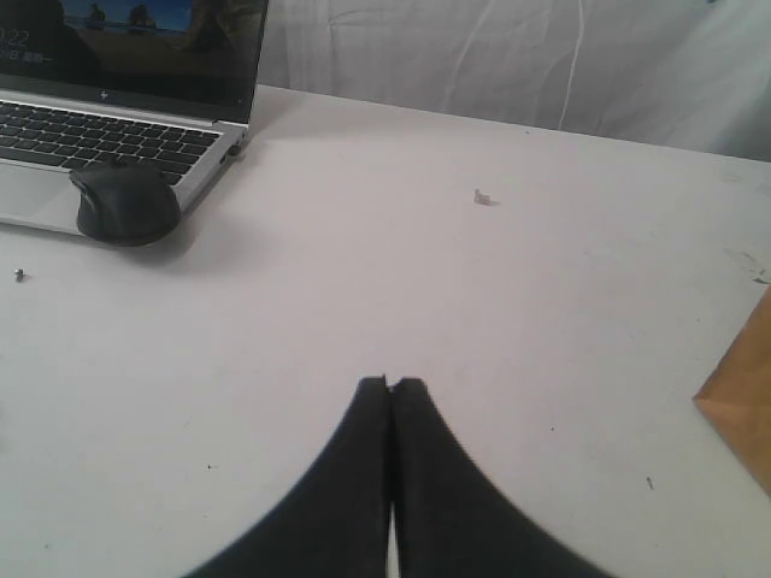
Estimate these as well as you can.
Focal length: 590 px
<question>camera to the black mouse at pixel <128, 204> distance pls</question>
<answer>About 16.6 in</answer>
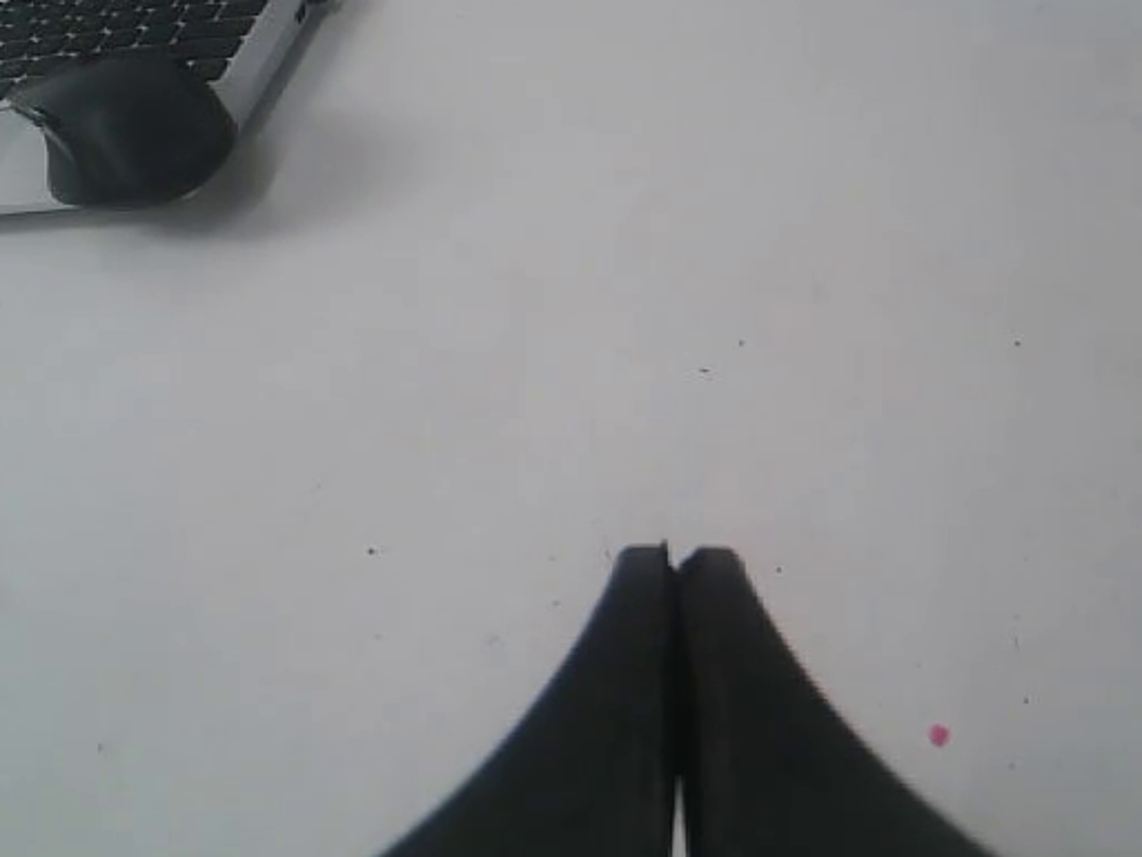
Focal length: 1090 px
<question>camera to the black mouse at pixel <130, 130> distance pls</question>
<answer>About 15.0 in</answer>
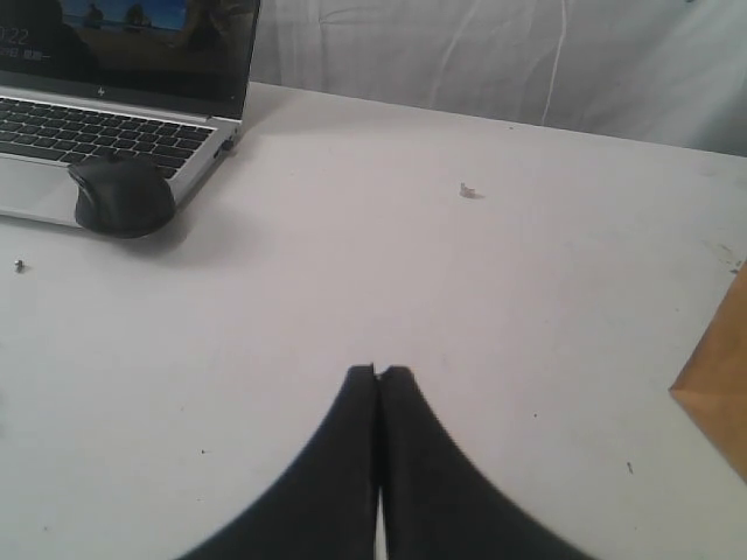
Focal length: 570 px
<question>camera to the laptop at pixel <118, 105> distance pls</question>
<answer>About 23.8 in</answer>
